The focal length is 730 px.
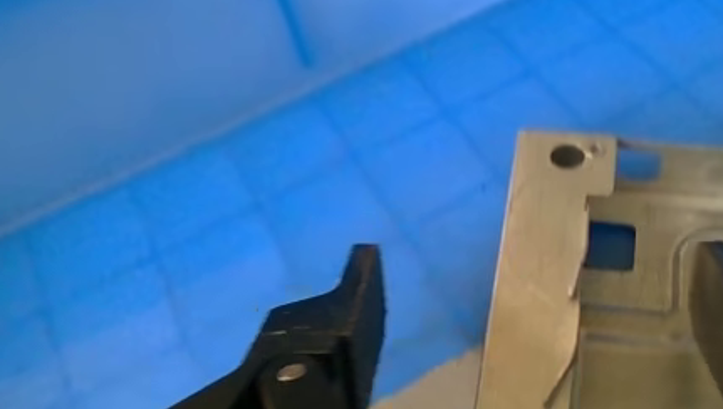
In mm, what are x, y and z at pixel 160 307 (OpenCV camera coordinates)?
(-70, 37, 273)

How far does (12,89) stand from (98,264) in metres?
0.068

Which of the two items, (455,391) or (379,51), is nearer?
(455,391)

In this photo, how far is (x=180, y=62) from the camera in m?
0.295

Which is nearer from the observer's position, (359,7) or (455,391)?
(455,391)

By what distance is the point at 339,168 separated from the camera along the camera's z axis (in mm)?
296

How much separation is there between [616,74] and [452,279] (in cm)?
11.7

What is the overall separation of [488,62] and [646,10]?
0.247 ft

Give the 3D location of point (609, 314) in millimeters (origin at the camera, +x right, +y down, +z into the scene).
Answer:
(76, 34, 215)

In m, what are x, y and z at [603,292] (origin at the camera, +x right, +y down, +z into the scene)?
(0.076, 0.028, 0.220)

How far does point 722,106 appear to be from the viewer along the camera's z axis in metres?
0.267

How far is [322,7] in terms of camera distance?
30.1cm

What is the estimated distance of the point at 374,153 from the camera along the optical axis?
29.6 centimetres

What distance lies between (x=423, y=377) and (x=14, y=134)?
0.575 feet

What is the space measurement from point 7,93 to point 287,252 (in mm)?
110

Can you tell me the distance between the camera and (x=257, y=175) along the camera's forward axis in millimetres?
305

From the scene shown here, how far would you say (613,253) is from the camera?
0.229 metres

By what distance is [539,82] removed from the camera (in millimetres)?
300

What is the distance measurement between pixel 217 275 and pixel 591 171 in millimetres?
139

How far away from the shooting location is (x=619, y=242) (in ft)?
0.760
